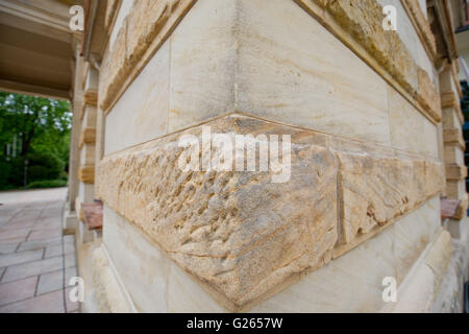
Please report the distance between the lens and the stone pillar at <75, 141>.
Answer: 364 cm
